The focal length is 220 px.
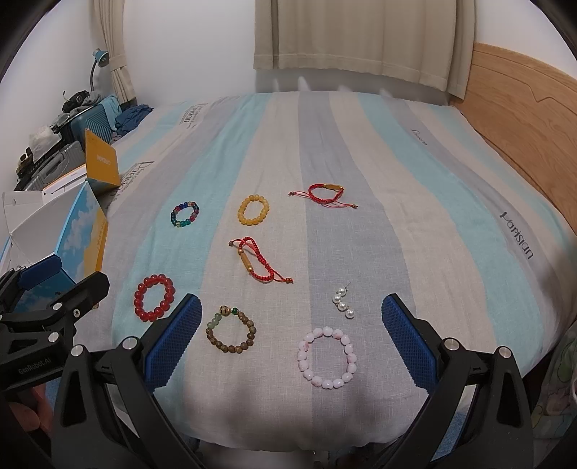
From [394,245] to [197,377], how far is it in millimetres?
334

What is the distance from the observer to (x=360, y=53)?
2.659 feet

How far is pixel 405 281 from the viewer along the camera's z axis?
284 mm

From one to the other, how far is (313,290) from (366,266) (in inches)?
3.42

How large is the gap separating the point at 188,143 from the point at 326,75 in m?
0.860

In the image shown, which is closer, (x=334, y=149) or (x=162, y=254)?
(x=162, y=254)

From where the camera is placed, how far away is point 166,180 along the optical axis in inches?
19.12

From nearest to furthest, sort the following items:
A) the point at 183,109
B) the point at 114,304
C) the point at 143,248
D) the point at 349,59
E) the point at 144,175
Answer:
the point at 114,304
the point at 143,248
the point at 144,175
the point at 349,59
the point at 183,109

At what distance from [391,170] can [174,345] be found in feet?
1.851

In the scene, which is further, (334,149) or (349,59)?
(349,59)

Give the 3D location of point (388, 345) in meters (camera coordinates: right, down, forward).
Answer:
(0.112, 0.132, 0.224)

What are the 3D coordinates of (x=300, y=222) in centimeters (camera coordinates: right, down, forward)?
(1.0, -2.0, 36.4)

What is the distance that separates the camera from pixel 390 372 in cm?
20.1

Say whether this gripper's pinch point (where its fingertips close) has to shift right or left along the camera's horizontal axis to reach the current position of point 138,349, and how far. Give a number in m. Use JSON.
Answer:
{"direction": "left", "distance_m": 0.058}

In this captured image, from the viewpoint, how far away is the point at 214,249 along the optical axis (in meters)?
0.326

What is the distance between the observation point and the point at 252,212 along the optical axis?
38.4cm

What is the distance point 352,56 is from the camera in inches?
32.59

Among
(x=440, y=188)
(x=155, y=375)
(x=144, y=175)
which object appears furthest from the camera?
(x=144, y=175)

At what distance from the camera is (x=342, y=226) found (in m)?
0.359

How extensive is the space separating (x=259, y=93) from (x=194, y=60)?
46.0 cm

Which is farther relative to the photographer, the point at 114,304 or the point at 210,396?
the point at 114,304

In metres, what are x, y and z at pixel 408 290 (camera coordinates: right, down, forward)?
(0.158, 0.077, 0.275)

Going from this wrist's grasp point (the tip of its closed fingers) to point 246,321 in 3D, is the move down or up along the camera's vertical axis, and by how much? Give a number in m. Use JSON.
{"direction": "down", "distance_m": 0.066}

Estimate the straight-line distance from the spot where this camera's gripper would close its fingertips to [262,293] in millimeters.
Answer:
158

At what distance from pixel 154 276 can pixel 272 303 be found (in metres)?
0.189

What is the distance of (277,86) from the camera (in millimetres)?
1046

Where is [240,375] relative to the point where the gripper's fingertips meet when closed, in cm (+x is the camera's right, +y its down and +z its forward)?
(-6.0, 11.7, 7.3)
